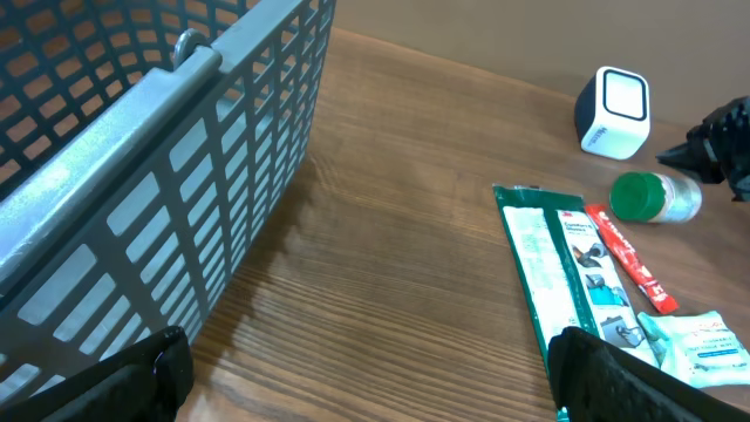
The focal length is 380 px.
Prompt: Does the ray from the fingers go within 5 cm of the basket at pixel (157, 110)?
A. Yes
B. No
Response: B

Prompt: Say whether the green packet at pixel (574, 292) is left of the gripper.
A. Yes
B. No
Response: B

Prompt: Project the fingertip-to-basket at pixel (157, 110) vector onto the approach axis: how long is it?
A. 1.6 cm
B. 3.2 cm
C. 6.2 cm
Response: C

Prompt: Along the tool's pointing axis, how far past the tip is the green packet at pixel (574, 292)?
A. 27.4 cm
B. 58.8 cm
C. 6.0 cm
D. 12.8 cm
Response: A

